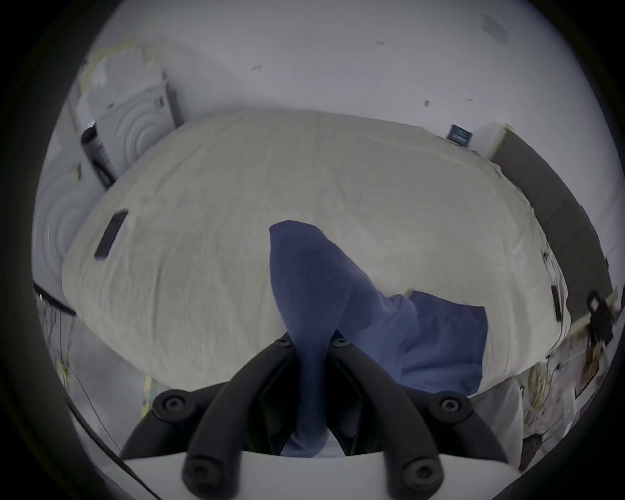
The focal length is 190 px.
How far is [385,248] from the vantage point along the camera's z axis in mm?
330

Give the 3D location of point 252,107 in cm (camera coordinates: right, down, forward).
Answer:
(-36.9, -87.9, 86.7)

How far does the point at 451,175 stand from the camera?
0.516 meters

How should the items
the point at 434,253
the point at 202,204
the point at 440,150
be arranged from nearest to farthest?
the point at 434,253
the point at 202,204
the point at 440,150

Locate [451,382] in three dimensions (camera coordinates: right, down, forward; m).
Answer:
(0.220, 0.210, 0.187)

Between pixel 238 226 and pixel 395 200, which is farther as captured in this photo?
pixel 395 200

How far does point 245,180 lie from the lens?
415 millimetres

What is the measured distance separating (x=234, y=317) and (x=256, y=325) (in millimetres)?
36

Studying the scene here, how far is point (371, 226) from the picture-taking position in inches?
14.04

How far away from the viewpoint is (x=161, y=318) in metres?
0.234

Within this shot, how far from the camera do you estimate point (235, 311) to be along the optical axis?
10.11 inches

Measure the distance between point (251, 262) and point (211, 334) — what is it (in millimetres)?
135

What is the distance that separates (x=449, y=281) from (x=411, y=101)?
1.043 m

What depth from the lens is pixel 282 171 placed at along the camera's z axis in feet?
1.428

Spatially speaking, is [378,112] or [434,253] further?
[378,112]

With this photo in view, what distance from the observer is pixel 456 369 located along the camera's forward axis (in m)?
0.200

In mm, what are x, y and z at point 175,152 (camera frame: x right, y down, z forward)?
(-538, -387, 524)

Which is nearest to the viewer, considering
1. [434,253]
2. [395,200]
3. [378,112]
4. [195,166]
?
[434,253]

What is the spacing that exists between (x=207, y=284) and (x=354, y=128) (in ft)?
2.586

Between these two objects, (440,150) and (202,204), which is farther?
(440,150)

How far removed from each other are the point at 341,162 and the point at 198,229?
0.404m

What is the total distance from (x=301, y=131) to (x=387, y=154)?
1.061 ft

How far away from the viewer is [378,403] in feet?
0.150
